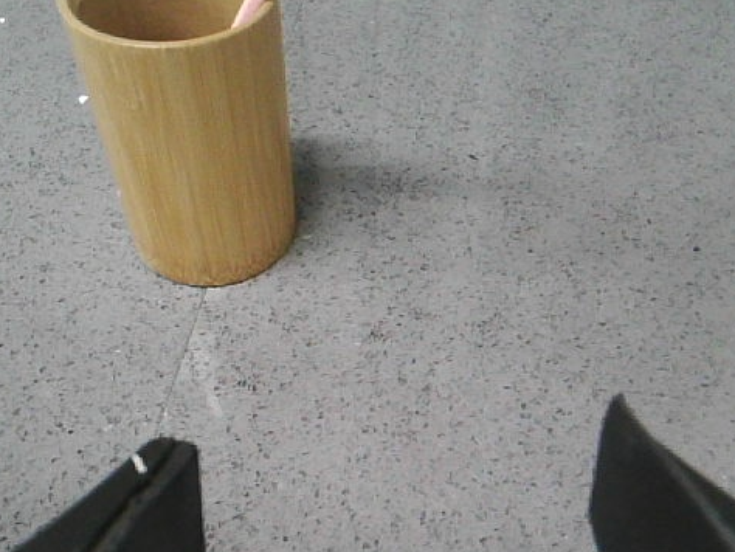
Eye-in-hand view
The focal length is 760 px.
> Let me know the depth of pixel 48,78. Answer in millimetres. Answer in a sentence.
The distance from the camera to pixel 48,78 is 475 mm.
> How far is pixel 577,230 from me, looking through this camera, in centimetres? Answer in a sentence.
Measured from the camera, pixel 577,230 is 39.4 cm away.
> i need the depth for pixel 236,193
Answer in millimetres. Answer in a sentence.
Relative to the camera, pixel 236,193 sits at a depth of 328 mm.
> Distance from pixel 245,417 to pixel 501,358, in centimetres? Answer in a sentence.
The direct distance between pixel 501,358 and pixel 245,417 works out to 11.5 cm.
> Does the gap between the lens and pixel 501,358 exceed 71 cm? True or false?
False.
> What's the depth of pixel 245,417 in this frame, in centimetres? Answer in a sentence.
The camera is separated from pixel 245,417 by 32.2 cm.
